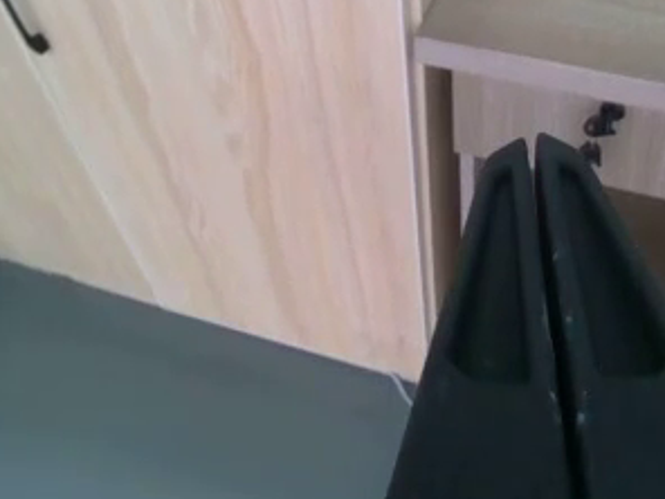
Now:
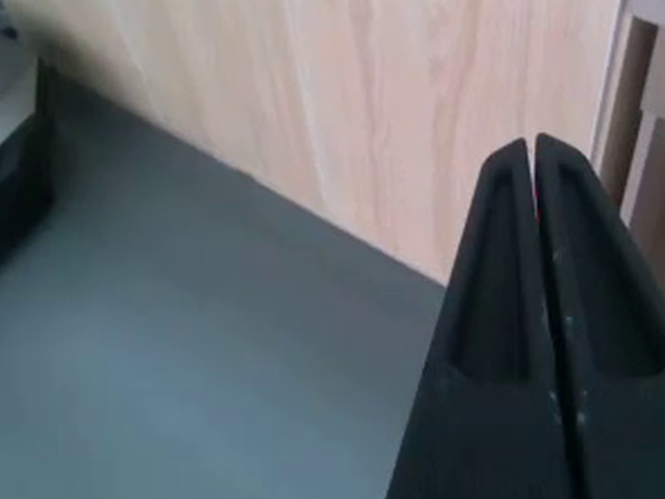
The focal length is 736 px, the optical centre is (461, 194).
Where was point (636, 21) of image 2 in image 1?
[428, 68]
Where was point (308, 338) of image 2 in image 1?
[165, 447]
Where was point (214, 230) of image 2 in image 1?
[35, 349]
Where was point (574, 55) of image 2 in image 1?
[372, 110]
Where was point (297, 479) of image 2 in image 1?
out of view
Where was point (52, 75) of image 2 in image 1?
out of view
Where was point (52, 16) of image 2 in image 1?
out of view
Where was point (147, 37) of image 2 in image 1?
out of view
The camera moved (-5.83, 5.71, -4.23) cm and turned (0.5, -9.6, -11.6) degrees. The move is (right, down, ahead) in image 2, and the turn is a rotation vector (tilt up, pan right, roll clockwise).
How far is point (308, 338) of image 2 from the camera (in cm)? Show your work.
Match in image 1: (165, 447)
Lens distortion: small
Without the rotation = (165, 447) rotated by (-0.5, 9.6, 11.6) degrees = (257, 391)
Parallax in y = 391 - 338 = 53 px
Pixels from centre = 391 - 194 = 197 px
Depth = (focal length * move down - pixels from centre * move ahead) / parallax = (736 * 5.71 - 197 * (-4.23)) / 53 = (4202.56 - (-833.31)) / 53 = 5035.87 / 53 = 95.0 cm
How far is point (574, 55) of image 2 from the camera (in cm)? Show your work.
Match in image 1: (372, 110)
Lens distortion: small
Without the rotation = (372, 110) rotated by (-0.5, 9.6, 11.6) degrees = (513, 113)
Parallax in x = 513 - 574 = -61 px
Pixels from centre = 513 - 461 = 52 px
Depth = (focal length * move right - pixels from centre * move ahead) / parallax = (736 * (-5.83) - 52 * (-4.23)) / (-61) = (-4290.88 - (-219.96)) / (-61) = -4070.92 / (-61) = 66.7 cm
